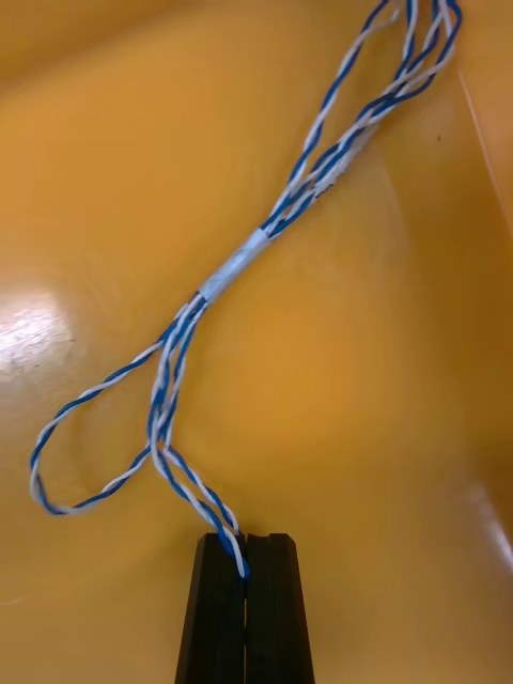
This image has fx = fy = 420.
Prompt: how far away is the surface at (351, 417) from the surface at (370, 262)
(Unit: cm)
Response: 3.8cm

Prompt: Next, the distance between the surface at (43, 360) and the surface at (487, 114). (Unit: cm)
Response: 11.9cm

Prompt: Estimate the distance between the camera and the surface at (487, 114). (Unit: cm)
Response: 9.5cm

Prompt: What's the range from the camera to the surface at (263, 141), in cm?
Response: 9.8cm

Prompt: Range to the surface at (208, 202), in cm?
Response: 9.9cm

Prompt: how far is it the surface at (263, 141) to the surface at (208, 202)
(Unit: cm)
Response: 1.9cm

Prompt: What distance is the surface at (236, 498) from the camera at, in cm?
Response: 10.8cm

Prompt: Give me the depth of the surface at (351, 417). (Unit: cm)
Response: 10.6cm

